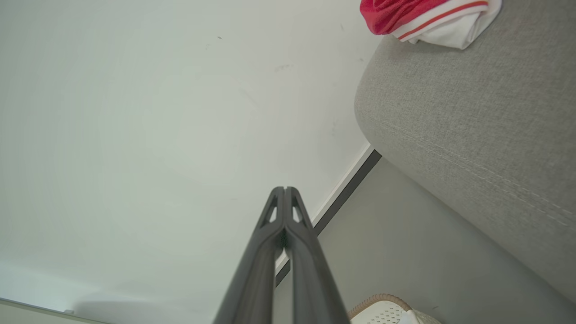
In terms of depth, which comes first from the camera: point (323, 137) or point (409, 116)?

point (409, 116)

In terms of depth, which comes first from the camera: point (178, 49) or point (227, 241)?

point (178, 49)

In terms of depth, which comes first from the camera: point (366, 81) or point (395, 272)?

point (366, 81)

